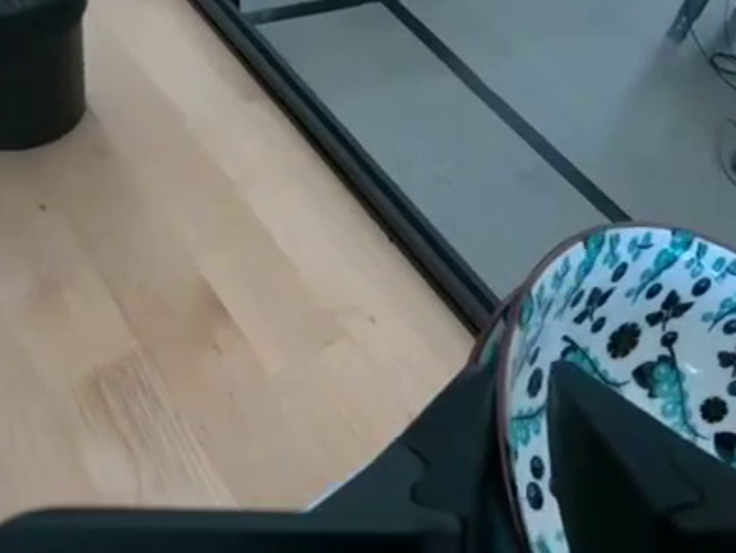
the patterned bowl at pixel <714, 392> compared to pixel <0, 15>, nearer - the patterned bowl at pixel <714, 392>
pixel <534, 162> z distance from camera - 173cm
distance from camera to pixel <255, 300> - 36cm
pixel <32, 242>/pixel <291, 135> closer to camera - pixel <32, 242>
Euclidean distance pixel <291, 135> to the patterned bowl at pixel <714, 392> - 35cm
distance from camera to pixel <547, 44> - 213cm
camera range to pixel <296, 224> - 39cm
